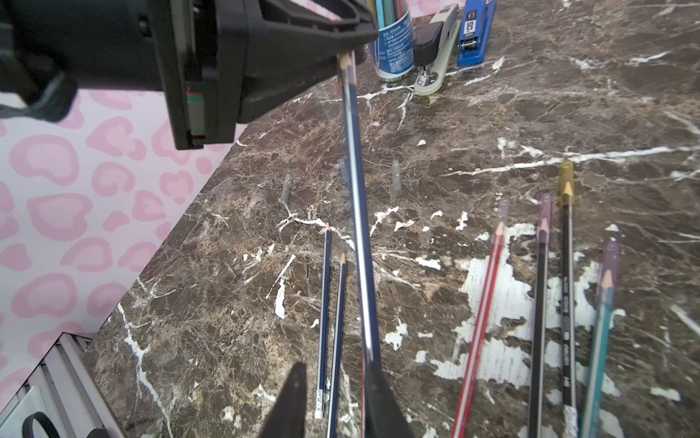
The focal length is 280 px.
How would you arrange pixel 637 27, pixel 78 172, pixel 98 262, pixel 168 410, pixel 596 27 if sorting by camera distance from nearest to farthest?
pixel 168 410
pixel 637 27
pixel 596 27
pixel 78 172
pixel 98 262

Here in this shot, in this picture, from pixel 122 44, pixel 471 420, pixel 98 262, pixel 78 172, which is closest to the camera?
pixel 122 44

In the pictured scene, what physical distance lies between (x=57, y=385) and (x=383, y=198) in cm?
50.9

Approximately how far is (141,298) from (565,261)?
509mm

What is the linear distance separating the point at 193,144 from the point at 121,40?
0.055 metres

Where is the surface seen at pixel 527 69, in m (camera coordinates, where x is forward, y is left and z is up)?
(0.346, -0.211, 0.166)

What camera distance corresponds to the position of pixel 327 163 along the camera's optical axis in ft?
1.292

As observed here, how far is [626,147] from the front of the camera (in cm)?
25.5

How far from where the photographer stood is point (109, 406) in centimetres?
31.1

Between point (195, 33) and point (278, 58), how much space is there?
29 millimetres

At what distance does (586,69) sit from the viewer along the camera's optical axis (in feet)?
1.031

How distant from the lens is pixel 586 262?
22.1 centimetres

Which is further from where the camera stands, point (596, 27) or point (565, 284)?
point (596, 27)

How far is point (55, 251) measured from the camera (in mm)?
398

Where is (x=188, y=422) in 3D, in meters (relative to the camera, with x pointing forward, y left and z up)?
(0.266, 0.162, -0.189)

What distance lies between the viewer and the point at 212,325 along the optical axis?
31.8 centimetres

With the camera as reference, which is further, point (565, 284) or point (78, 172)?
point (78, 172)

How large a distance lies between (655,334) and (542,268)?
0.216ft

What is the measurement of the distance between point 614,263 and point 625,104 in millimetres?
162

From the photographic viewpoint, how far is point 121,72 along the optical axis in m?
0.092

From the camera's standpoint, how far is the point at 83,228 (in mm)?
420

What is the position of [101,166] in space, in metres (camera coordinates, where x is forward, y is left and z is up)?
(0.429, 0.411, 0.081)
